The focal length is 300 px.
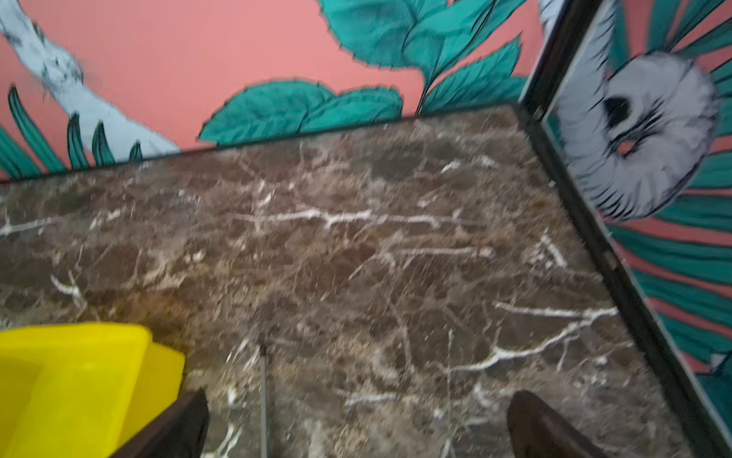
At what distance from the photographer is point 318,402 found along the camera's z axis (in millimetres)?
283

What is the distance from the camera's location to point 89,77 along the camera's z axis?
1.284 feet

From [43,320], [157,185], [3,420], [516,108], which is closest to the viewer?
[3,420]

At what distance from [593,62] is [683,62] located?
11.3 centimetres

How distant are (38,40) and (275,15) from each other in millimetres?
286

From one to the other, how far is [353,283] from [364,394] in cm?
10.5

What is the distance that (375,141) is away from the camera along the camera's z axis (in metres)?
0.44

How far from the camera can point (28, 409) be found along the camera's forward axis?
0.944 feet

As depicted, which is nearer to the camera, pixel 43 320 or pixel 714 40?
pixel 714 40

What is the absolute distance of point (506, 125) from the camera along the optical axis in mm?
440

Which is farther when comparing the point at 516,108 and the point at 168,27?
the point at 516,108

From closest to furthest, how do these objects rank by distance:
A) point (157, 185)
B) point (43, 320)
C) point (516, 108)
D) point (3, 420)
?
point (3, 420) → point (43, 320) → point (157, 185) → point (516, 108)

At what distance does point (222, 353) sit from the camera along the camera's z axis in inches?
12.19

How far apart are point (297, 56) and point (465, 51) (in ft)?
0.77

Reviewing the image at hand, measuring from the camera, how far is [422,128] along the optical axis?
17.68 inches

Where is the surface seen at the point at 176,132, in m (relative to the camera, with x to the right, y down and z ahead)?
(-0.303, -0.143, 0.472)

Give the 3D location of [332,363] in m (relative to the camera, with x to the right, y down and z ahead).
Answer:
(-0.034, 0.126, 0.300)

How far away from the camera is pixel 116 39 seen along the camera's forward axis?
362 mm

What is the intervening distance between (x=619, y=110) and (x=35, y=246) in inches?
30.19

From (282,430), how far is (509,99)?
524mm

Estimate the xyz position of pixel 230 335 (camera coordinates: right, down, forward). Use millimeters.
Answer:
(-147, 108, 319)

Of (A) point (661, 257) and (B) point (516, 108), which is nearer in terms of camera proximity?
(A) point (661, 257)

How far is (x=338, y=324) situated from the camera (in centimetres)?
31.8
